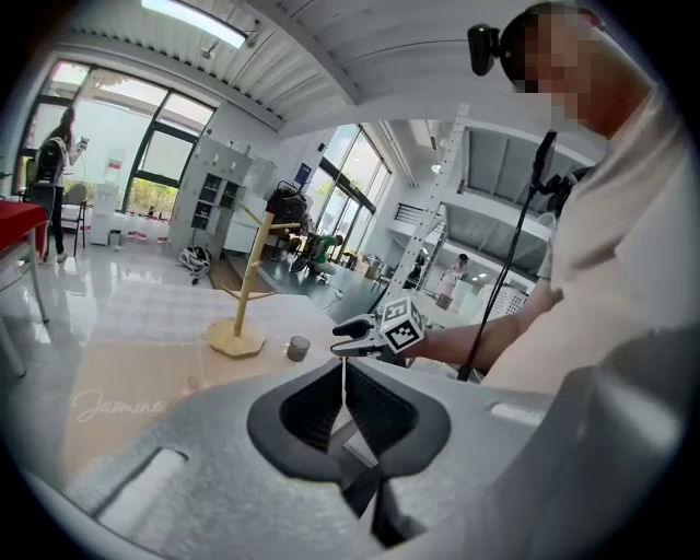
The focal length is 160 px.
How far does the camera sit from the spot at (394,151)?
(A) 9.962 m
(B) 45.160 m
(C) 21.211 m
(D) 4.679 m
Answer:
D
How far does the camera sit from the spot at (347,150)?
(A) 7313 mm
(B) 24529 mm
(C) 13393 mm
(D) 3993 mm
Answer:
D
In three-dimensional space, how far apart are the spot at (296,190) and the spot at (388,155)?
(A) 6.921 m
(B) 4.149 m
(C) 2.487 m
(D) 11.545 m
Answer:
B
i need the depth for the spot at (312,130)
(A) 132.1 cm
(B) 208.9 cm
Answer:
B
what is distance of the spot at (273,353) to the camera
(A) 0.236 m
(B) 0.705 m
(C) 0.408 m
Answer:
C
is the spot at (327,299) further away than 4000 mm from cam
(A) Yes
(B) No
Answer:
B
